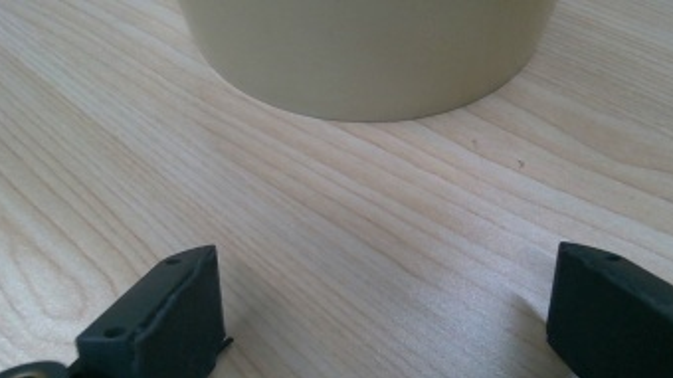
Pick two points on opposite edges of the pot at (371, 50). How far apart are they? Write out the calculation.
Real size ≈ 10.7 cm
Opposite edges: (208, 61), (529, 61)
Size in the image = 529 − 208 = 321 px
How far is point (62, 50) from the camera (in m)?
0.153
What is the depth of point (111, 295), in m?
0.107
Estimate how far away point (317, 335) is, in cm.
10.2
